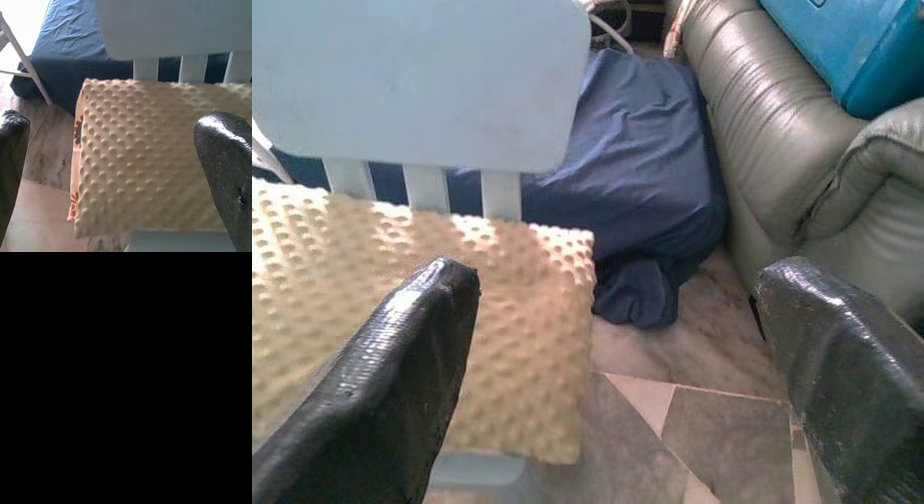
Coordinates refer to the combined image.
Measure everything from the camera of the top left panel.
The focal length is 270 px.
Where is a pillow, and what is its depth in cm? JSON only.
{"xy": [158, 151], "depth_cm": 42.2}
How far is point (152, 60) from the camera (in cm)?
50.7
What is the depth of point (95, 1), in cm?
43.6
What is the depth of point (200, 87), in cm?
50.1
